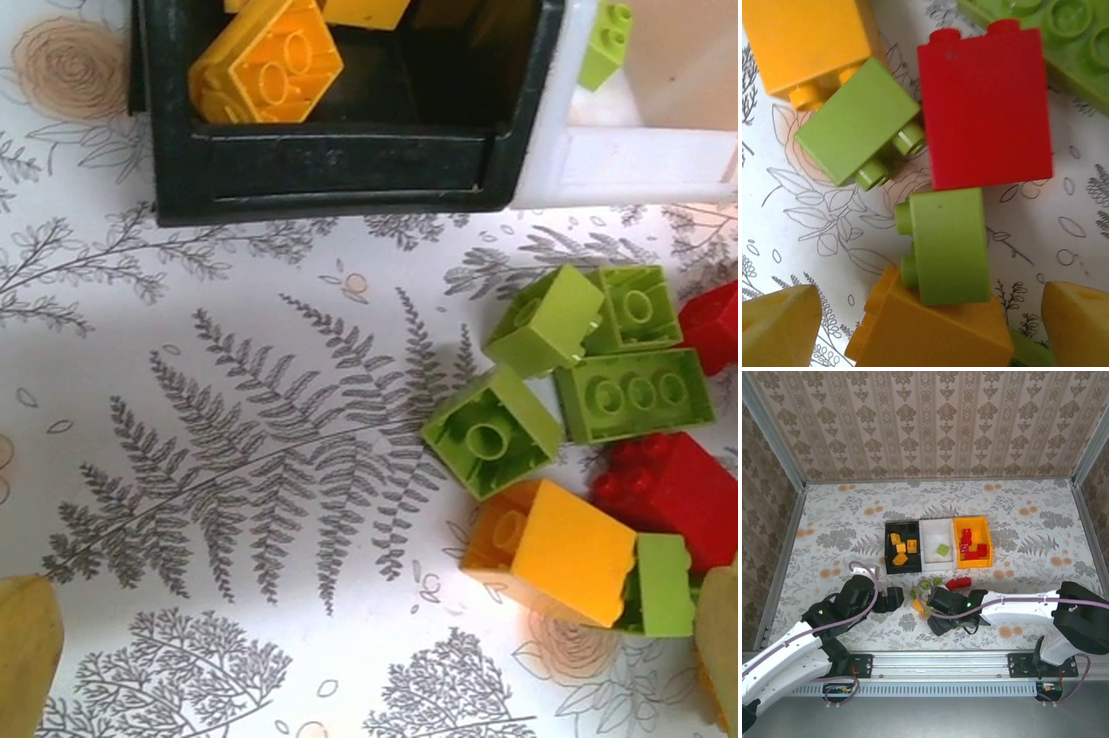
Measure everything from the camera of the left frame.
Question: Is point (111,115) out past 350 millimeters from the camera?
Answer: nope

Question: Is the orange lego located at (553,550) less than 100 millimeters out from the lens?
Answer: nope

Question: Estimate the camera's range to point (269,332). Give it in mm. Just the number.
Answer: 212

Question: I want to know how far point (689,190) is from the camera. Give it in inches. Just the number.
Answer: 10.2

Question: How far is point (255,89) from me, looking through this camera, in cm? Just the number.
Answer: 20.0

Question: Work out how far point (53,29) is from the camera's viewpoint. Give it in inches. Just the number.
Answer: 8.4

